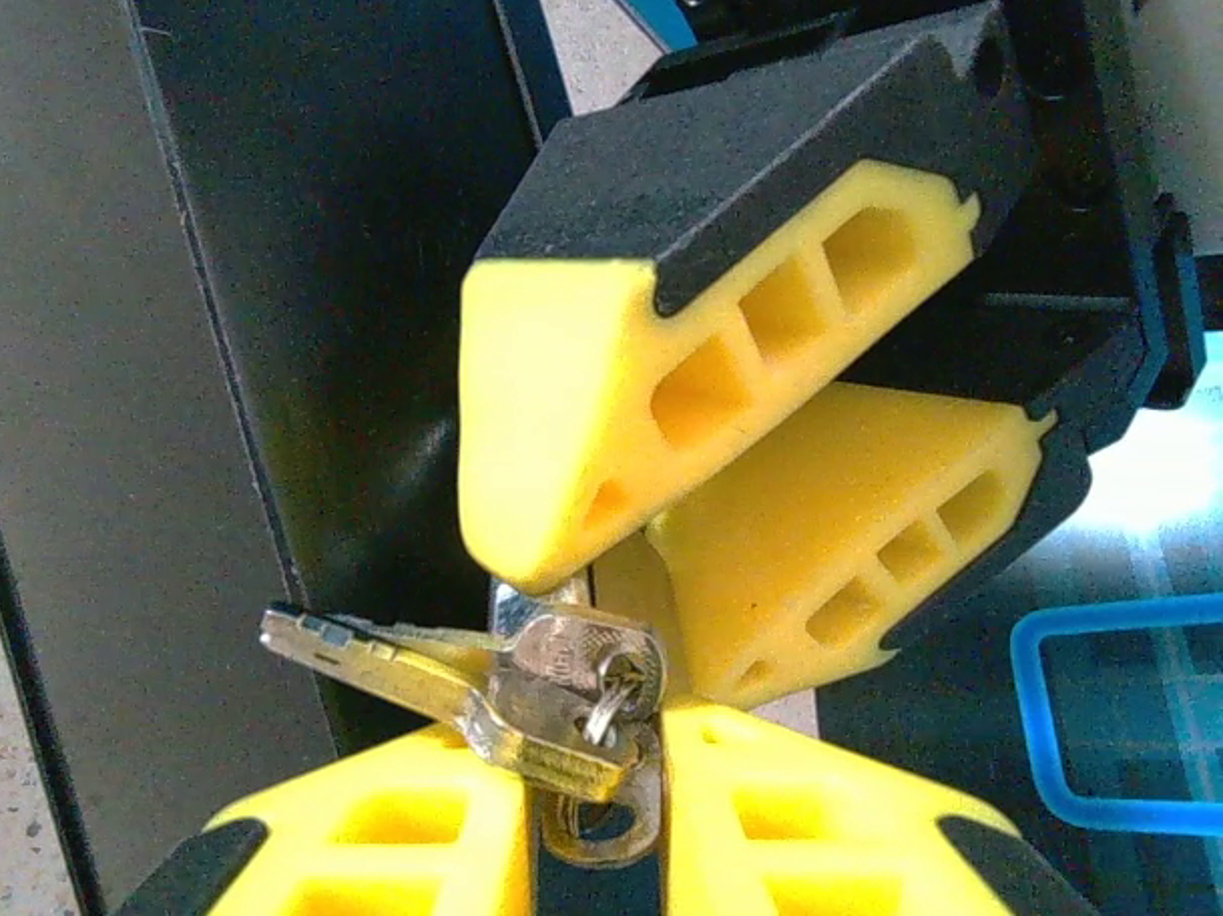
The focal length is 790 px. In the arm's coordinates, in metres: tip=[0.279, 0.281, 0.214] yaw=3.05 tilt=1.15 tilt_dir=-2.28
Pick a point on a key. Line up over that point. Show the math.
Key: at (595, 832)
Spot straight below the gripper: (2, 748)
Error right in the picture ≈ -0.001 m
Error up in the picture ≈ -0.010 m
Picture right, in the arm's axes = (cos(yaw), sin(yaw)) = (cos(3.05), sin(3.05)) = (-0.996, 0.091)
Picture up, in the arm's axes = (-sin(yaw), cos(yaw)) = (-0.091, -0.996)
Move = error right * picture right + error up * picture up = -0.001 * (-0.996, 0.091) + (-0.010) * (-0.091, -0.996) = (0.002, 0.010) m
Target = tip + move = (0.279, 0.281) + (0.002, 0.010) = (0.281, 0.291) m
Length of the move = sqrt(0.002^2 + 0.010^2) = 0.010 m
Lined up to begin with (within 0.02 m)? 0.010 < 0.02, so yes
